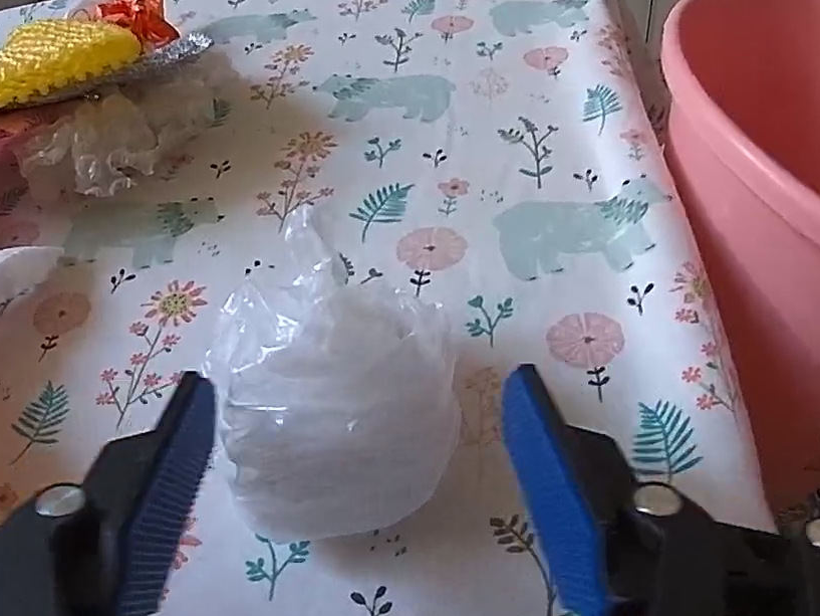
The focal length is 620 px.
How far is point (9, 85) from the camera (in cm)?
20.2
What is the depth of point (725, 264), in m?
0.199
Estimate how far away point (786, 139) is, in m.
0.291
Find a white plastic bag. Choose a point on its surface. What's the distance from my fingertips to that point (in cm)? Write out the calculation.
Where the fingertips would meet: pixel (363, 392), depth ≈ 12.9 cm
White plastic bag: pixel (336, 403), depth ≈ 11.6 cm
Forward = object depth - fingertip depth = 11.6 - 12.9 = -1.3 cm
Right of the fingertips ≈ -0.5 cm
Down from the fingertips ≈ -0.1 cm
Distance = sqrt(forward^2 + right^2 + down^2) = sqrt((-1.3)^2 + (-0.5)^2 + (-0.1)^2) = 1.4 cm
